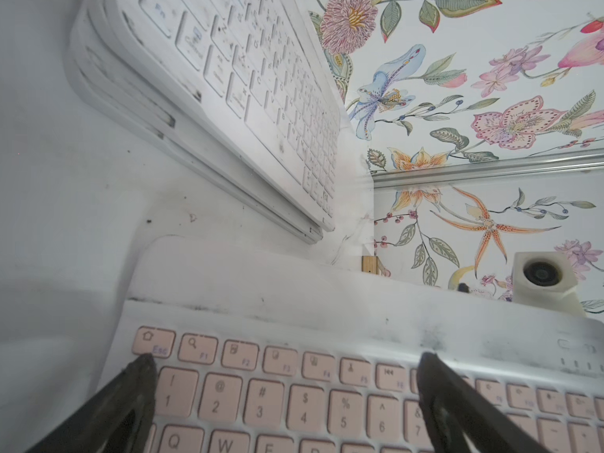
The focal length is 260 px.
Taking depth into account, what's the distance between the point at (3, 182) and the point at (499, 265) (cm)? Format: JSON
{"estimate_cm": 81.1}
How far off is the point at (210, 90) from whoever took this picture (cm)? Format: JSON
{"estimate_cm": 12.2}
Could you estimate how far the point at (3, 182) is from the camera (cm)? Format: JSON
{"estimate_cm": 7.2}
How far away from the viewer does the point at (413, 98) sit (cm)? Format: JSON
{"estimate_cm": 52.8}
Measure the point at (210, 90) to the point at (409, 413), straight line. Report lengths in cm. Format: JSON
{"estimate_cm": 15.5}
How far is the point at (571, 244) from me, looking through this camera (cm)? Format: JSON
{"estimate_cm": 61.5}
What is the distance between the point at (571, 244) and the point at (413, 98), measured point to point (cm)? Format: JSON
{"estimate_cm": 47.2}
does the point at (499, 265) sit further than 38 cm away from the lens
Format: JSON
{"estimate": true}
